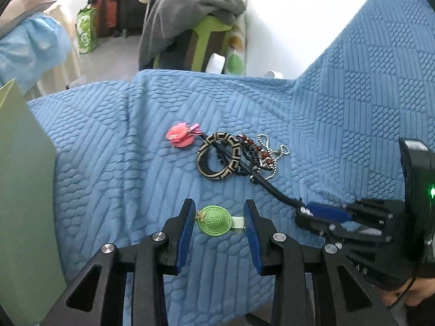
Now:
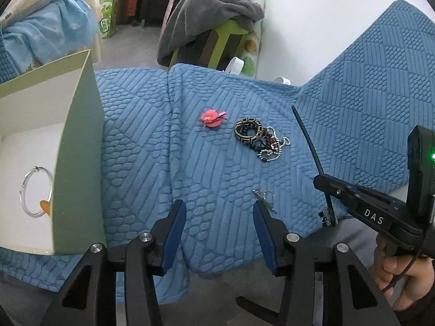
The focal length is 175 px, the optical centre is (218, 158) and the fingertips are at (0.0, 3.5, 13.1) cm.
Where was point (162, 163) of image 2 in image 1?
[114, 207]
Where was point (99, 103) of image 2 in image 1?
[43, 134]
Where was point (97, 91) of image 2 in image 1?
[36, 121]
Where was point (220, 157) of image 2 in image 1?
[195, 187]
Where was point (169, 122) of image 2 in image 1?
[124, 149]
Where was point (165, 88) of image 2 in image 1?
[123, 103]
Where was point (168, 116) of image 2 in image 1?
[123, 140]
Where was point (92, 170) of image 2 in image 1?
[44, 218]
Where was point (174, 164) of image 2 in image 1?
[129, 209]
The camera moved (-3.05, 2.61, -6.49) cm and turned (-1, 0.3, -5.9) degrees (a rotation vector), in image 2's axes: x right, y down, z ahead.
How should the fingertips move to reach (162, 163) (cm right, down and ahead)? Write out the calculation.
Same point in image 1: (114, 207)
Lens distortion: too large to triangulate
Depth ≈ 19.6 cm
Right of the camera ≈ -6.6 cm
Down from the camera ≈ 0.6 cm
From the fingertips = (right, down, depth) − fingertips = (-6.6, 0.6, 19.6) − (0.0, 3.5, 13.1) = (-6.6, -2.9, 6.5) cm
Is that point where the fingertips would close? no
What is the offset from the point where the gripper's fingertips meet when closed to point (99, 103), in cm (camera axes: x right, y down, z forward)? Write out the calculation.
Same point in image 1: (43, 134)
Lens distortion: too large to triangulate
Depth ≈ 17.1 cm
Right of the camera ≈ -14.7 cm
Down from the camera ≈ -6.8 cm
From the fingertips = (right, down, depth) − fingertips = (-14.7, -6.8, 17.1) − (0.0, 3.5, 13.1) = (-14.7, -10.3, 4.0) cm
Is that point where the fingertips would close? no
